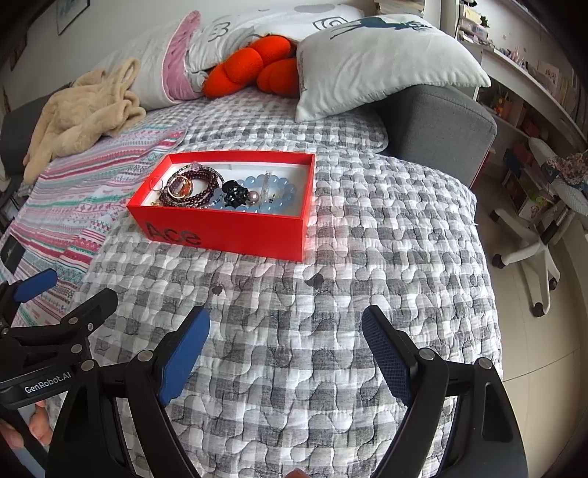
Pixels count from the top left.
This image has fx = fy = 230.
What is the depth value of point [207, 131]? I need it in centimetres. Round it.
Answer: about 43 cm
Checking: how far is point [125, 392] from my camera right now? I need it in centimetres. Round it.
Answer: about 5 cm
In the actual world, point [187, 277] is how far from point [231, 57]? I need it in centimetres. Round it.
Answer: about 69 cm
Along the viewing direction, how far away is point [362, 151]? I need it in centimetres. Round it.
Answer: about 33 cm
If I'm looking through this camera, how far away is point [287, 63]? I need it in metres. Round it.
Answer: about 0.47 m
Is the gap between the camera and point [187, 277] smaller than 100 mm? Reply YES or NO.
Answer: NO
